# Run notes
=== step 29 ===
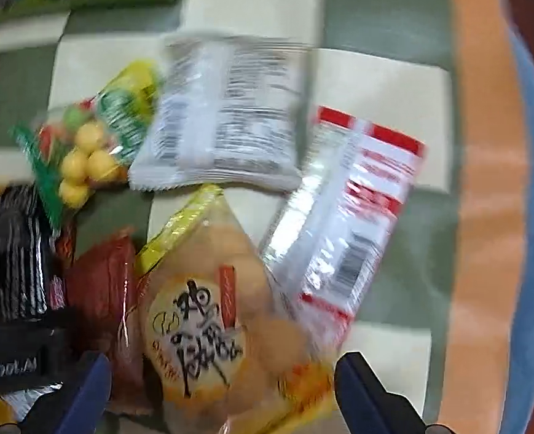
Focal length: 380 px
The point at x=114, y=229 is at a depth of 7.6 inches.
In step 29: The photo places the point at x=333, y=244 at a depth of 7.2 inches.
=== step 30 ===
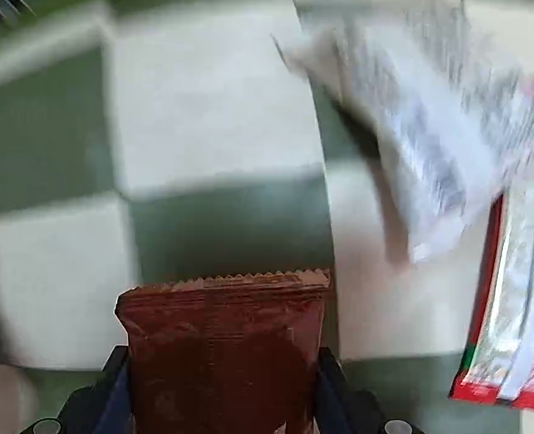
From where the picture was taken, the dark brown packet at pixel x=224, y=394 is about 3.7 inches away.
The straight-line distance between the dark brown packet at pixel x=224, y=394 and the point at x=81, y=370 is 4.9 inches.
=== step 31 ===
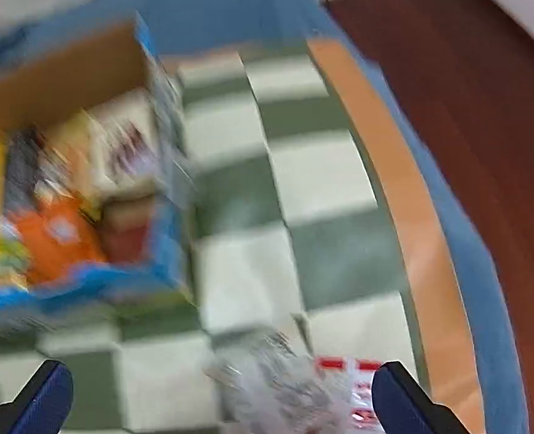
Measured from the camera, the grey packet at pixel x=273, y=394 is 10.1 inches away.
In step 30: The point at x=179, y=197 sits 7.0 inches from the camera.
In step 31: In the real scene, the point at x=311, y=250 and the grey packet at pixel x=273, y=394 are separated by 4.4 inches, point to point.
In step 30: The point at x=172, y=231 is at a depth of 7.0 inches.
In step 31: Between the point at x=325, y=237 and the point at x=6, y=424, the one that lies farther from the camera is the point at x=325, y=237.
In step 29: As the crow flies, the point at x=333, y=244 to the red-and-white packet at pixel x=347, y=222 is 0.5 inches.
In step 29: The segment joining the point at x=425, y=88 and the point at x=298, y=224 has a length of 4.1 inches.
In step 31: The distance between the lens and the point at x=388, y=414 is 3.7 inches.
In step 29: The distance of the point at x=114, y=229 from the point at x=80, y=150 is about 1.9 inches.
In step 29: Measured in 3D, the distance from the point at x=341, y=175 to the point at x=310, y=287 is 2.3 inches.
